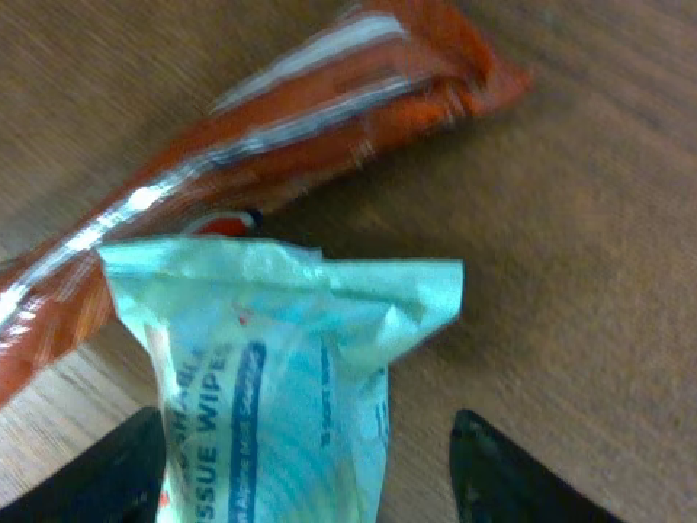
Less than 40 millimetres from the camera: is that where pixel (365, 432) is?
(A) No (B) Yes
Answer: (A)
If I'm looking through this camera, how far away is pixel (465, 462)?
(A) 88 millimetres (B) 673 millimetres (C) 173 millimetres (D) 341 millimetres
Answer: (A)
Which is at a greater distance from the camera, pixel (417, 37) or pixel (195, 28)?
(A) pixel (195, 28) (B) pixel (417, 37)
Answer: (A)
